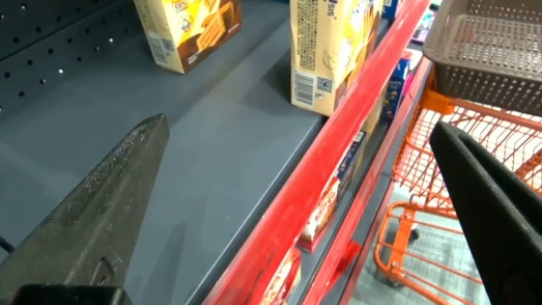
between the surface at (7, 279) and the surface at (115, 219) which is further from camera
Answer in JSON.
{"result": "surface at (115, 219)"}
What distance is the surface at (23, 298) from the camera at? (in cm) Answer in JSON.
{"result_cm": 6.4}
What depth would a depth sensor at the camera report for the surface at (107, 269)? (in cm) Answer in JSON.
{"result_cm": 8.3}
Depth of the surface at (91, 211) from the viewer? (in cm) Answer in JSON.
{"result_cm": 8.3}
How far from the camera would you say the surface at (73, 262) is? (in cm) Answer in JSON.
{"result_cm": 7.1}
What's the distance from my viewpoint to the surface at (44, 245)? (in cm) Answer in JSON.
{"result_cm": 7.3}
